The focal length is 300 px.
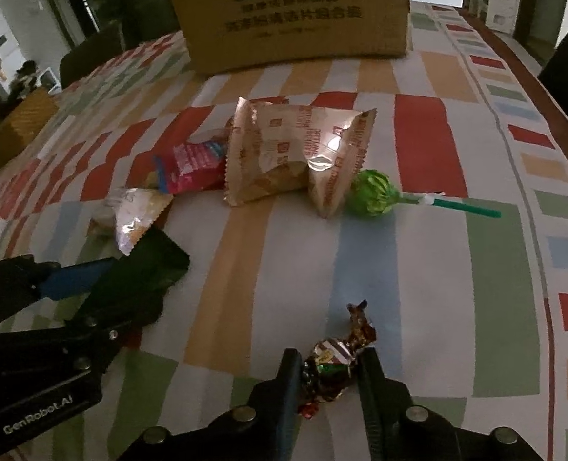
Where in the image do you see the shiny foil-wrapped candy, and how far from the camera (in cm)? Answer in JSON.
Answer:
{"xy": [333, 367], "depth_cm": 10.6}

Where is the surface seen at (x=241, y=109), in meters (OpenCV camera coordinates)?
(-0.028, -0.075, 0.175)

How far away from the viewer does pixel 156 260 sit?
0.165 meters

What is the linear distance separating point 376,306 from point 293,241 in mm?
56

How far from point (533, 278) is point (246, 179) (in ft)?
0.560

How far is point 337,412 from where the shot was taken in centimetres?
10.8

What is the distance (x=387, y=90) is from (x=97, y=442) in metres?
0.332

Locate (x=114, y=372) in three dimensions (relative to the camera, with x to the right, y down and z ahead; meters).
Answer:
(-0.103, 0.077, 0.142)

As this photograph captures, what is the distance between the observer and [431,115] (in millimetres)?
202

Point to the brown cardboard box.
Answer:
(291, 4)

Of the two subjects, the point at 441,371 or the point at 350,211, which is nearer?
the point at 441,371

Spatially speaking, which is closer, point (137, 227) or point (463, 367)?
point (463, 367)

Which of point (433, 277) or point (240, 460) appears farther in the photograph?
point (433, 277)

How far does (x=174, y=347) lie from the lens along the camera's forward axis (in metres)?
0.143

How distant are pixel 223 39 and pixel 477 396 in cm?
36.3

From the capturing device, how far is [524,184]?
150 millimetres

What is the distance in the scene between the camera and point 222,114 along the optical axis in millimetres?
258

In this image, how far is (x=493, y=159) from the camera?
16.7 centimetres

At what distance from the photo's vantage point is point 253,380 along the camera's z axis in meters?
0.124
